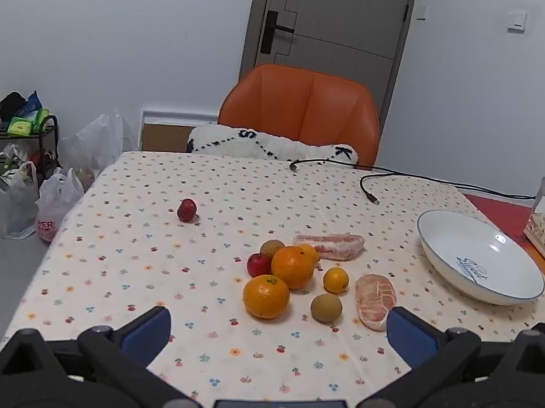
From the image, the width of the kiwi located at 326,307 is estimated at 1.1 inches.
